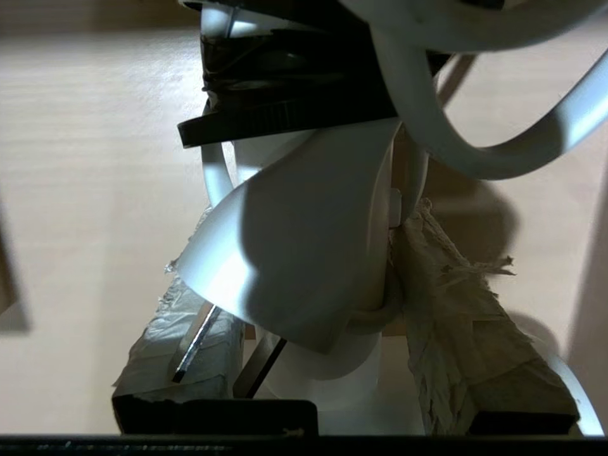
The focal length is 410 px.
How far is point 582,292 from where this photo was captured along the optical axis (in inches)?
13.66

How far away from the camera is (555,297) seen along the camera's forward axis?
1.175ft

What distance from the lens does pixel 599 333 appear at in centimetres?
33.3

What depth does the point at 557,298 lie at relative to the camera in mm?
358

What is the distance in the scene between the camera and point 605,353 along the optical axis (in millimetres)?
328

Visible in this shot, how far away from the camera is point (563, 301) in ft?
1.172

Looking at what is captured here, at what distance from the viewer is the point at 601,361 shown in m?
0.333

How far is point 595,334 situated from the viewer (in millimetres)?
337
